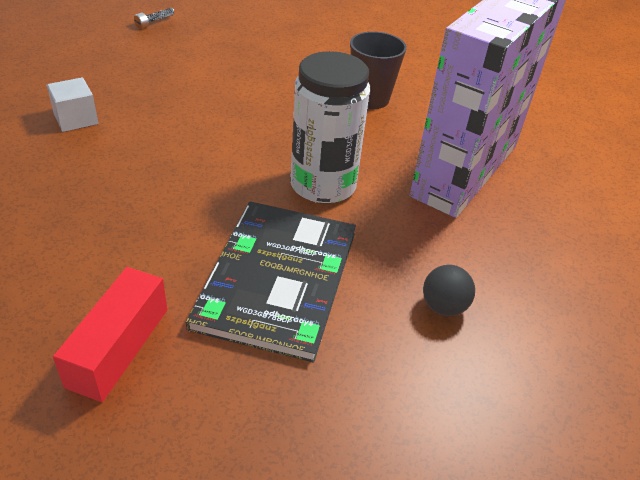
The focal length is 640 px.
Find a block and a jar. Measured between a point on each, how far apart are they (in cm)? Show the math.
Block: at (72, 104), depth ≈ 76.2 cm
Jar: at (328, 125), depth ≈ 63.9 cm
Difference across the image ≈ 30.7 cm
Depth difference = 76.2 − 63.9 = 12.3 cm
Distance = √(difference across the image² + depth difference²) = √(30.7² + 12.3²) = 33.1 cm
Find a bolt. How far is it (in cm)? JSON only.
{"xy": [152, 17], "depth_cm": 98.7}
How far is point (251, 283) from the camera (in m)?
0.605
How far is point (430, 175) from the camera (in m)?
0.702
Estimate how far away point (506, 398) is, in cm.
54.8
